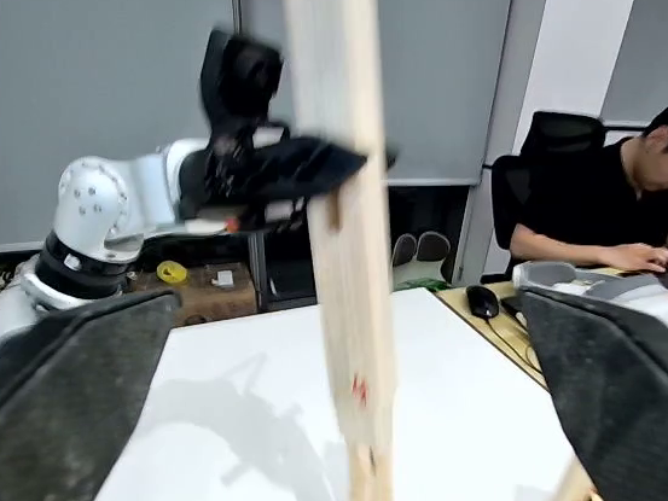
| pixel [273, 487] distance to camera | 38.6 centimetres. |
| distance from camera to pixel [584, 403] | 6.8 centimetres. |
| Distance (pixel [273, 487], pixel [325, 460]) | 6.4 centimetres. |
| less depth (pixel [664, 126] vs pixel [497, 351]) | Pixel [497, 351]. |
| nearer of pixel [325, 460] and pixel [277, 412] | Pixel [325, 460]. |
| viewer distance to pixel [297, 490] | 38.2 centimetres. |
